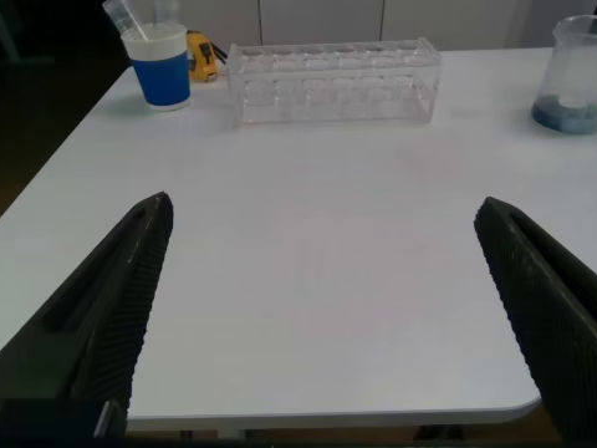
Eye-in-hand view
How broad is the blue paper cup? Answer: Roughly 62 mm
